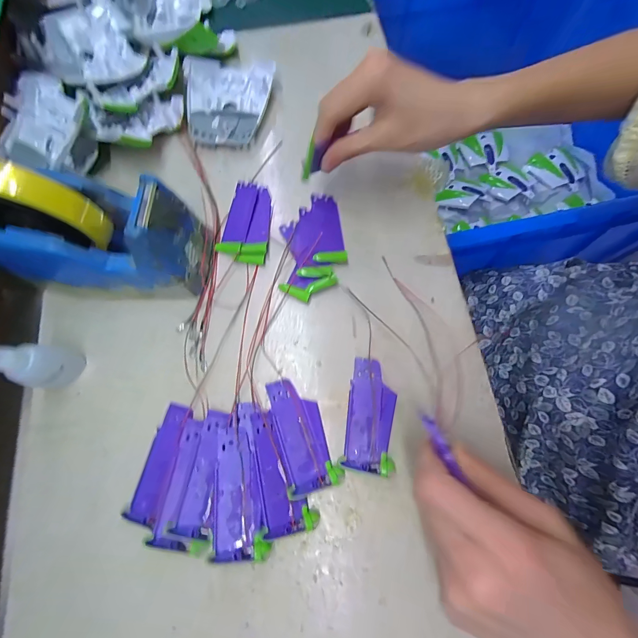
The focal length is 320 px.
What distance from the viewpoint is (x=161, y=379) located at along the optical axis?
283 millimetres

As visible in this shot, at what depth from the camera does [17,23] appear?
1.189ft

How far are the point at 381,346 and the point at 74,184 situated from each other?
28.0 centimetres

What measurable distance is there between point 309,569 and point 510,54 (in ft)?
2.804

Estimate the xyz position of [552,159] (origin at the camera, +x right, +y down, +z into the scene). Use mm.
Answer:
(451, -308, 621)

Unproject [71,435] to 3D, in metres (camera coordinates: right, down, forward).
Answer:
(-0.206, 0.096, 0.266)

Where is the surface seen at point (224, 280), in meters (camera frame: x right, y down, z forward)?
(-0.090, -0.037, 0.307)

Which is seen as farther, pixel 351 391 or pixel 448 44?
pixel 448 44

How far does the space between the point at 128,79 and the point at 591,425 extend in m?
0.577

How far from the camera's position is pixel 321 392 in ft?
0.904

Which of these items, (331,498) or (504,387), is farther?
(504,387)

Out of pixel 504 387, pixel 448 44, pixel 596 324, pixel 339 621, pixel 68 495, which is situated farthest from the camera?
pixel 448 44

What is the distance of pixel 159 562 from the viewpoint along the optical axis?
233 millimetres

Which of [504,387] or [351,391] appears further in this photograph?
[504,387]

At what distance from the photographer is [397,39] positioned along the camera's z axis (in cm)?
56.9

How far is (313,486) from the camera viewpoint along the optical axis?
24.3cm

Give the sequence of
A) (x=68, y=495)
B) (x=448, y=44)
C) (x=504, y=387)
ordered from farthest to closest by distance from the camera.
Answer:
(x=448, y=44) > (x=504, y=387) > (x=68, y=495)

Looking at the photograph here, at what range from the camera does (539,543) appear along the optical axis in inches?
6.03

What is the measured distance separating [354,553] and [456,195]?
24.34 inches

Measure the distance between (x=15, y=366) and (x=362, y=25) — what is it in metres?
0.502

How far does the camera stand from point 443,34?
566 millimetres

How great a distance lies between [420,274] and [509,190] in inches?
17.99

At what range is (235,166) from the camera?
0.348 m
